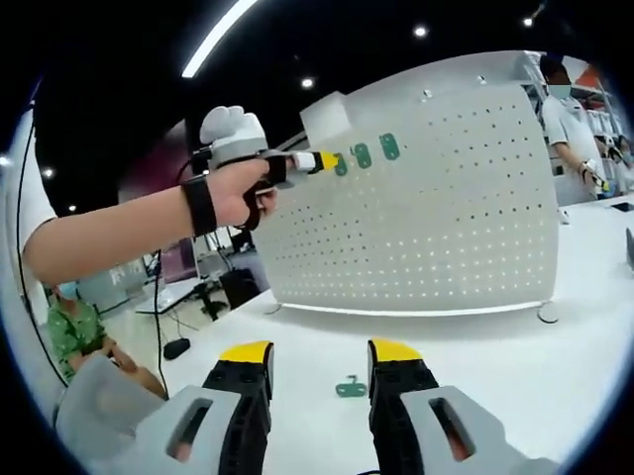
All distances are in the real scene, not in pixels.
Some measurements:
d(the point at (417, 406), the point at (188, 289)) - 87cm
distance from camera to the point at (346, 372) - 28cm
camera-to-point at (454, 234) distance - 28cm
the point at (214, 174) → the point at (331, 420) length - 32cm
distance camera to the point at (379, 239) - 37cm
